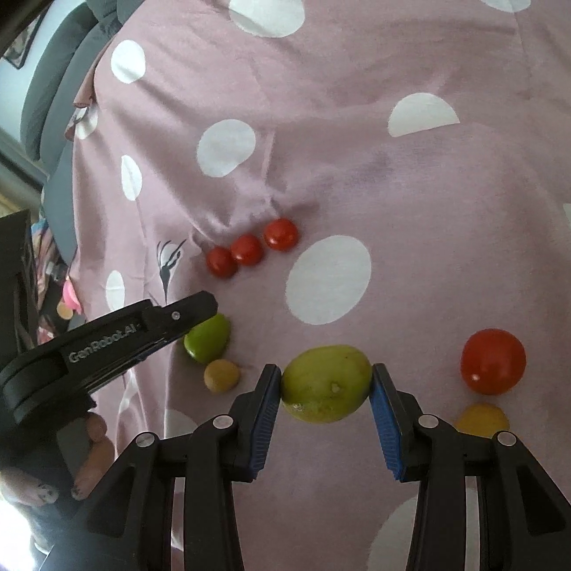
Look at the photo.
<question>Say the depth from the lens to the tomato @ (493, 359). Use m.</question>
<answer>0.096 m from the camera.</answer>
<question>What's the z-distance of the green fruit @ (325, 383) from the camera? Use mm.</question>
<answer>About 98 mm.</answer>
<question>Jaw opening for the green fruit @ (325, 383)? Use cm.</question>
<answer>That'd be about 3.6 cm.</answer>
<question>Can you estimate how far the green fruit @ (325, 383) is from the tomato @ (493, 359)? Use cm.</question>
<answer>Straight line: 7.1 cm.</answer>
